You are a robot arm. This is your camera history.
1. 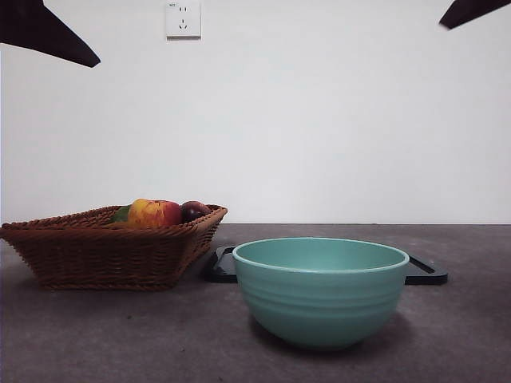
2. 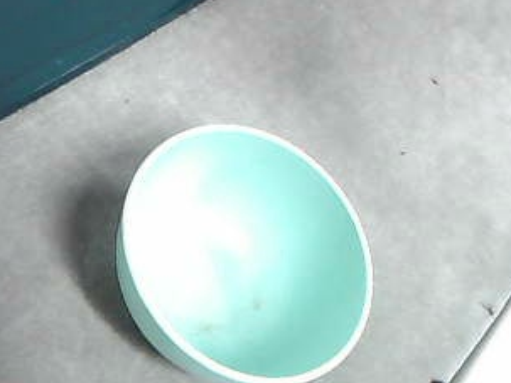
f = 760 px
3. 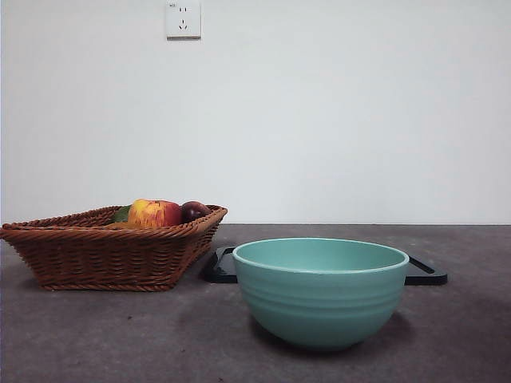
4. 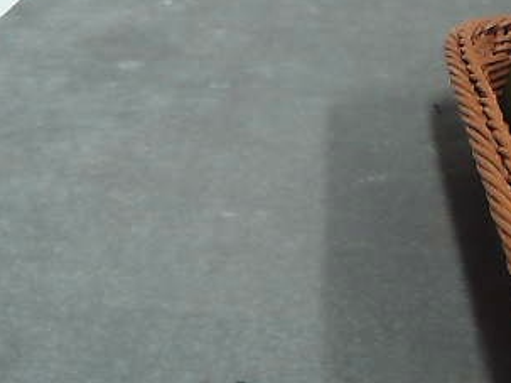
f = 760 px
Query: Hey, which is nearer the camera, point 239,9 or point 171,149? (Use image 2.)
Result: point 171,149
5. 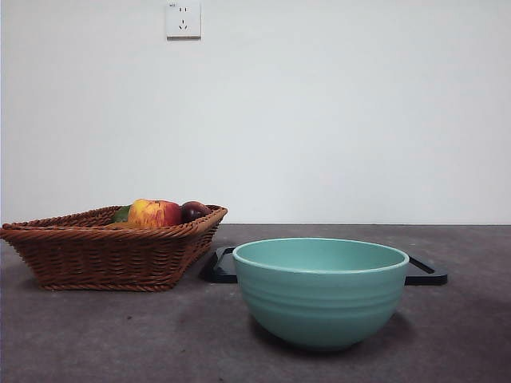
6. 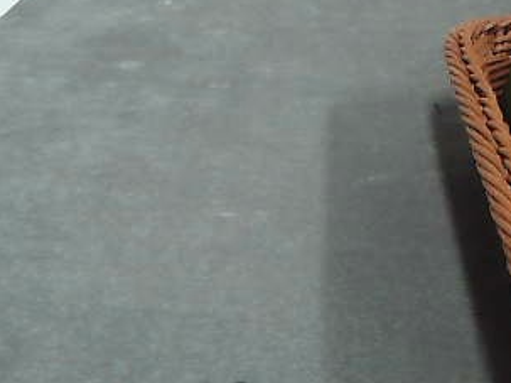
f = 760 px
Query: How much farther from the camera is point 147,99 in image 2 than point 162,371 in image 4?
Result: 0.124 m
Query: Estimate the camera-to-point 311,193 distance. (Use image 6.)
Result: 0.390 m
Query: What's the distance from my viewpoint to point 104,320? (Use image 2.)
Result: 0.341 m
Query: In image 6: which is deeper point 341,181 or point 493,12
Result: point 493,12
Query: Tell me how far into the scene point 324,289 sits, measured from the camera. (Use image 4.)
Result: 0.324 m
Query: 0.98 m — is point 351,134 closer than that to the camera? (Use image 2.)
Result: yes
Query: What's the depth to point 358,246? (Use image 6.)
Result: 0.350 m
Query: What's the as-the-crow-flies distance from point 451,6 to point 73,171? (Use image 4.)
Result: 0.363 m
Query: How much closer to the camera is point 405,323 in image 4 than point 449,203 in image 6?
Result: 0.073 m
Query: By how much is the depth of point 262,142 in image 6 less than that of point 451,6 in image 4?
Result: 0.194 m
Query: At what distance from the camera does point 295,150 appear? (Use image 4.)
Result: 0.428 m
